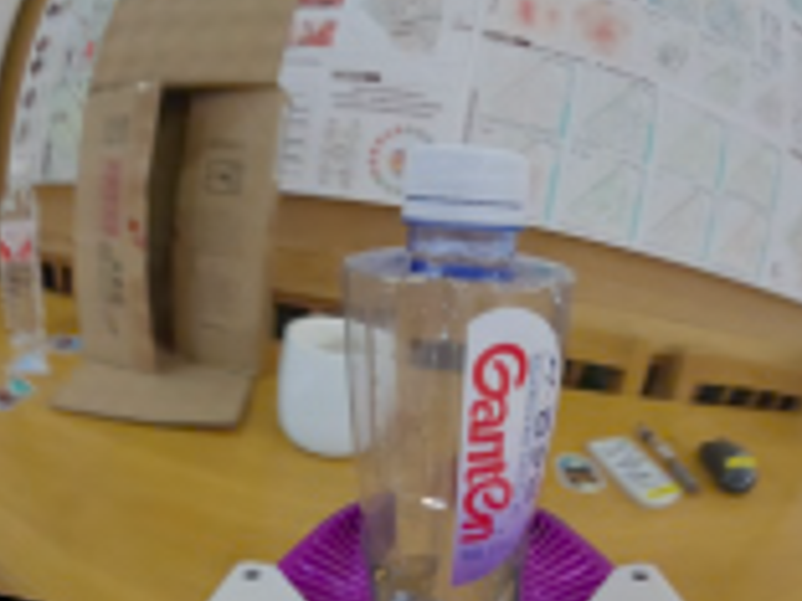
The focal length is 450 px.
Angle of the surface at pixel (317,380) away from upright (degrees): 4 degrees
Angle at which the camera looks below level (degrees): 17 degrees
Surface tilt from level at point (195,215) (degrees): 90 degrees
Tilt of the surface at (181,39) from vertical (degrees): 2 degrees
